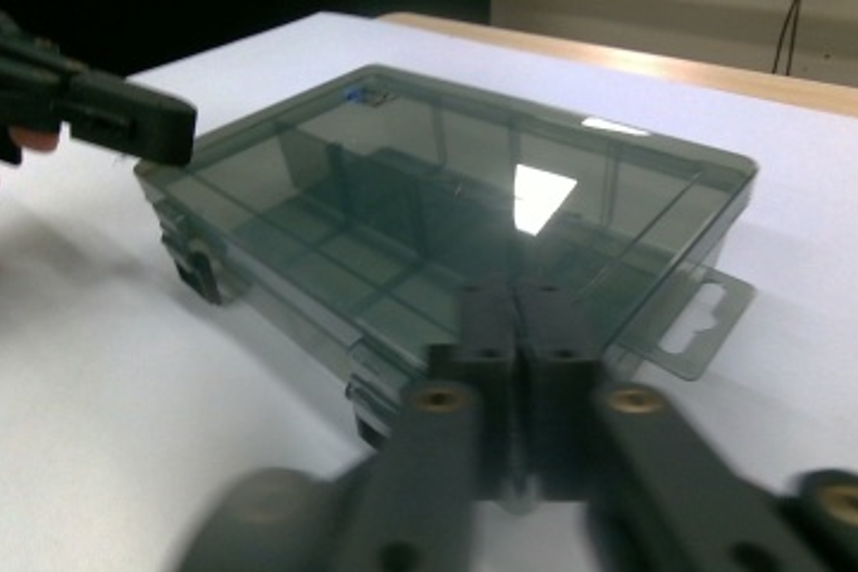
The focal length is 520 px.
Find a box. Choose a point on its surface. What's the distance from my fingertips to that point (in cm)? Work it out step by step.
Where the fingertips would meet: at (502, 315), depth: about 11.2 cm
Box: at (408, 184), depth: about 20.2 cm
Ahead = object depth - fingertip depth = 20.2 - 11.2 = 9.0 cm
Right of the fingertips: about -2.9 cm
Down from the fingertips: about -4.6 cm
Distance = sqrt(ahead^2 + right^2 + down^2) = sqrt(9.0^2 + (-2.9)^2 + (-4.6)^2) = 10.5 cm
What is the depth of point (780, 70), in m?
1.256
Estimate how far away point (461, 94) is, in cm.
24.1
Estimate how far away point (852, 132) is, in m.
0.271
